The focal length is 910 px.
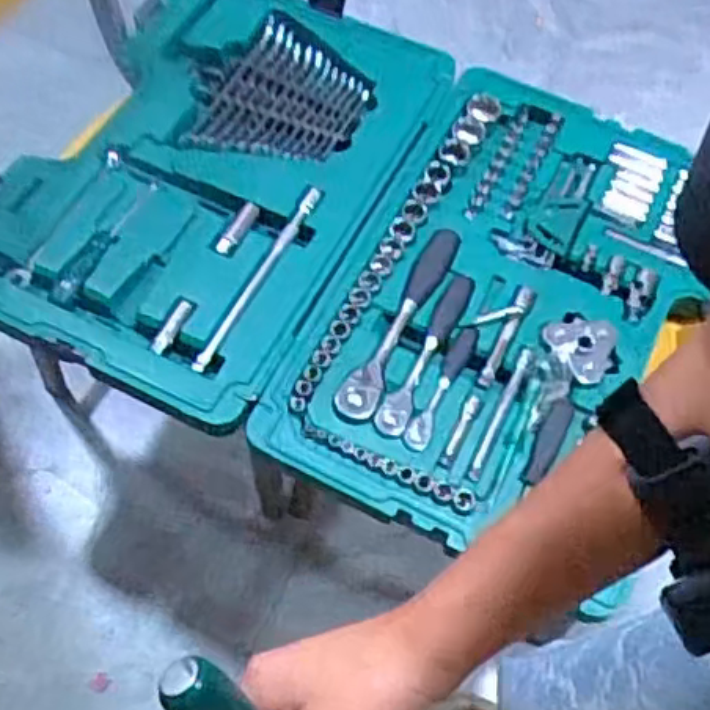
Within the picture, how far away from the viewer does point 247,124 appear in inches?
40.76

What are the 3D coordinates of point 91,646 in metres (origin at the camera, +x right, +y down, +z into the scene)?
(-0.336, 0.372, 1.160)

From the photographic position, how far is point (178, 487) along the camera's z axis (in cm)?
126.7

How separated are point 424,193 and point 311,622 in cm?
59.2

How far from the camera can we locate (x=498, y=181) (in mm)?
999

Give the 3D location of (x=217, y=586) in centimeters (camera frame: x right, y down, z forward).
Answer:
(-18.4, 31.0, 121.7)

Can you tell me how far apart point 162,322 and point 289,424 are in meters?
0.176

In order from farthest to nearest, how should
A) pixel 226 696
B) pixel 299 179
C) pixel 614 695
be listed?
pixel 299 179, pixel 614 695, pixel 226 696

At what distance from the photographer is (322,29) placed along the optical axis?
1.079 meters

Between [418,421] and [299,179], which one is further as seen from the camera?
[299,179]

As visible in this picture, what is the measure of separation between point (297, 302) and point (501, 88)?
0.357m

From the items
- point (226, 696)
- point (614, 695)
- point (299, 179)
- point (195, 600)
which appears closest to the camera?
point (226, 696)

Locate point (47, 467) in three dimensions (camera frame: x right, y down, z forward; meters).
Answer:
(-0.430, 0.157, 1.265)

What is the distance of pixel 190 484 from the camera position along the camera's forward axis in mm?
1269

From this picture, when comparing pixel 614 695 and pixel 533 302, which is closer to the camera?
pixel 614 695

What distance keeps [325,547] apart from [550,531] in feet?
2.924

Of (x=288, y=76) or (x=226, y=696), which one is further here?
(x=288, y=76)

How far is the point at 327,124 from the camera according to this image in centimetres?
103.3

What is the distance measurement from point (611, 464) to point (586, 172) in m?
0.691

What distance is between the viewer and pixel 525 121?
1030 mm

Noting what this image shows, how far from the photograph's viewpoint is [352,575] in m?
1.236

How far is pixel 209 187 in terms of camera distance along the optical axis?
984 mm

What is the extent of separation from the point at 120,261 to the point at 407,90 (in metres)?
0.380
